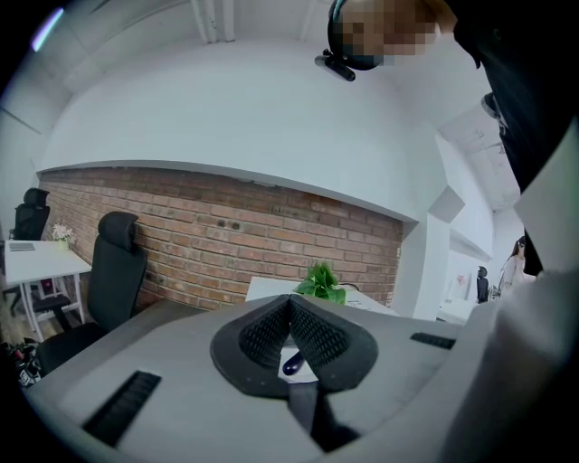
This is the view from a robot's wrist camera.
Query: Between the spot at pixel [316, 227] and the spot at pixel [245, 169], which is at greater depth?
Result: The spot at pixel [316, 227]
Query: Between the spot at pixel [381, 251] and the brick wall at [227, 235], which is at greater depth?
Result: The spot at pixel [381, 251]
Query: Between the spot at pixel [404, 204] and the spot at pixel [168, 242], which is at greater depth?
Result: The spot at pixel [404, 204]
